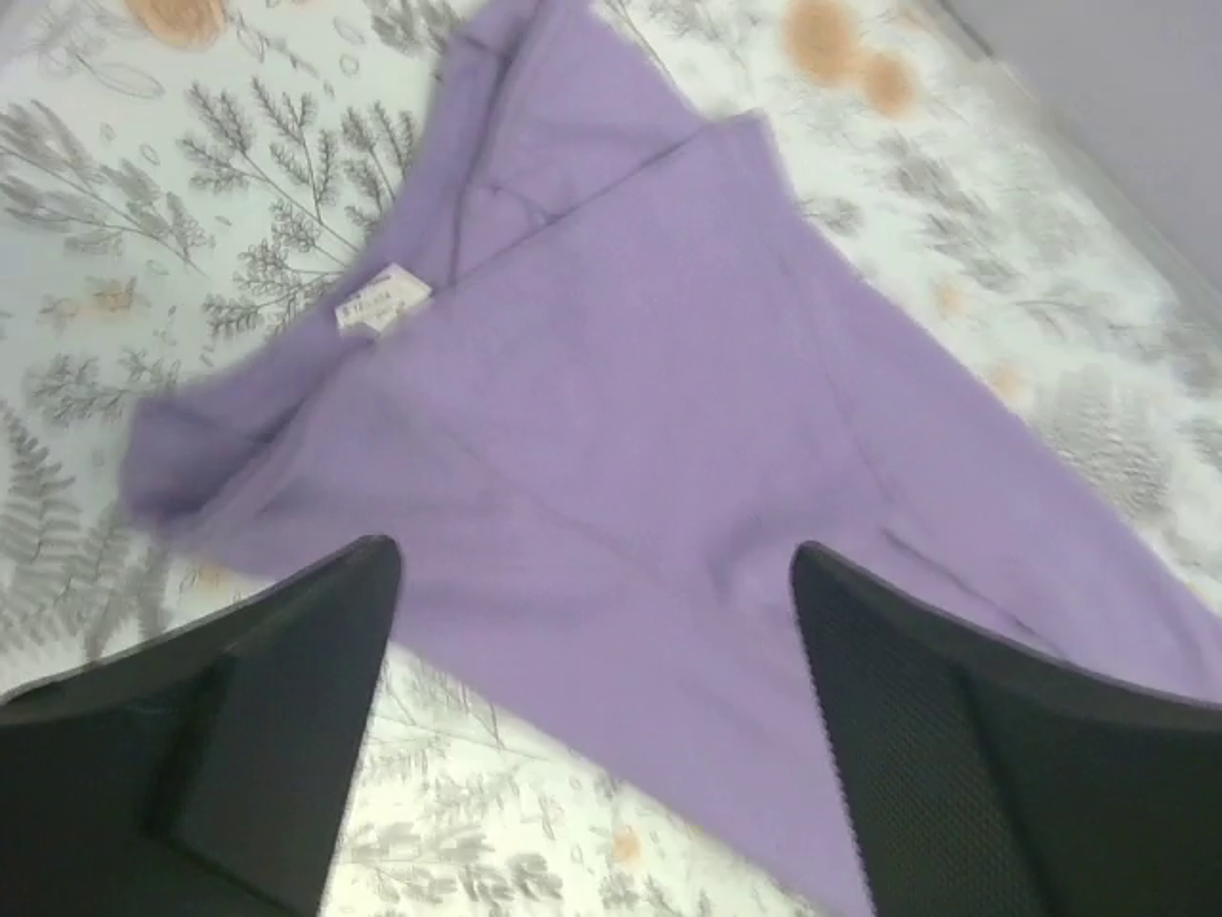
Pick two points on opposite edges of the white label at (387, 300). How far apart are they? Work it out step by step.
True span ~ 3.0 cm
Edge pixels: (353, 329), (416, 277)
Span in pixels = sqrt((416 - 353)**2 + (329 - 277)**2) = 82 px
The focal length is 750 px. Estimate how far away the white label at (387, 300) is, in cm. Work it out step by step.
Depth = focal length * true span / span in pixels = 750 * 3.0 / 82 = 27.4 cm
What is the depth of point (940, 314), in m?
0.366
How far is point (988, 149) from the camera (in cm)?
36.3
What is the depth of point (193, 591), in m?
0.265
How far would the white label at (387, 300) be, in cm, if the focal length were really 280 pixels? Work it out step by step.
Depth = focal length * true span / span in pixels = 280 * 3.0 / 82 = 10.2 cm
